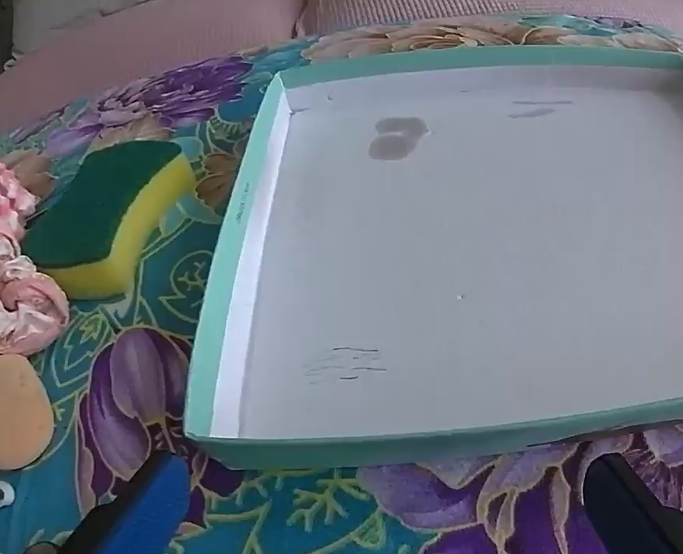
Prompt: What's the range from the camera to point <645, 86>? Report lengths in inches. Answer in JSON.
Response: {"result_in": 9.8}

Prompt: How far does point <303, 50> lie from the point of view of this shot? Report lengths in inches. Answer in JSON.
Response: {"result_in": 14.8}

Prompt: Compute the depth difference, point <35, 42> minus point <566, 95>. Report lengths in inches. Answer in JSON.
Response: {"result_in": 17.8}

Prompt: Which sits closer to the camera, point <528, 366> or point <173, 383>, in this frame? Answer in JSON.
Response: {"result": "point <528, 366>"}

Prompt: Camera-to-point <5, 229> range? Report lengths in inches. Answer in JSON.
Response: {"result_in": 7.7}

